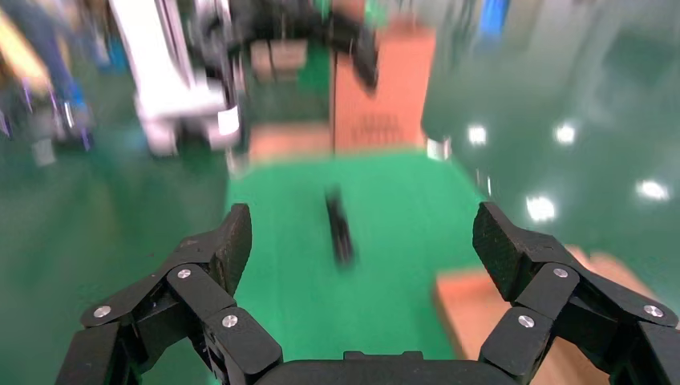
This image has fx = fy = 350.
Query: I need to know which is nearer the camera, the spot at pixel <293, 326> or the spot at pixel <288, 210>.
Result: the spot at pixel <293, 326>
Query: Identify whichever of the spot at pixel <353, 104> and the spot at pixel <304, 280> lies farther from the camera.
Result: the spot at pixel <353, 104>
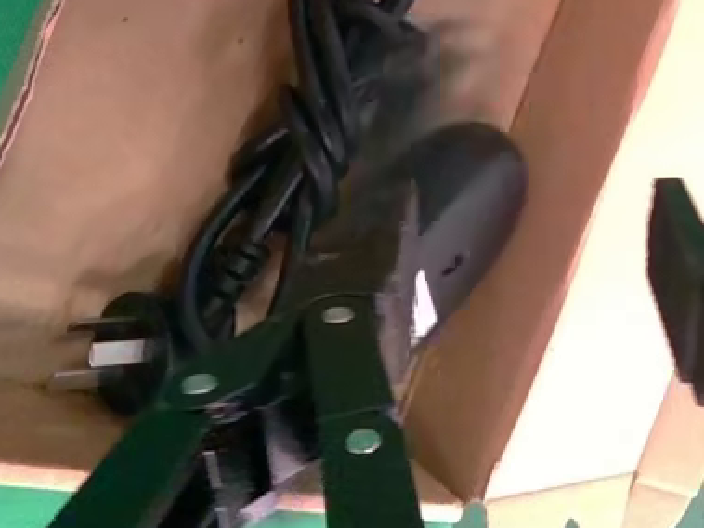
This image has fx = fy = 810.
Query: I need to know which is nearer the camera, the spot at pixel <104, 488> or the spot at pixel <509, 28>.
Result: the spot at pixel <104, 488>
Query: Identify whichever of the spot at pixel <404, 49> and the spot at pixel <247, 391> lies farther from the camera.
Result: the spot at pixel <404, 49>
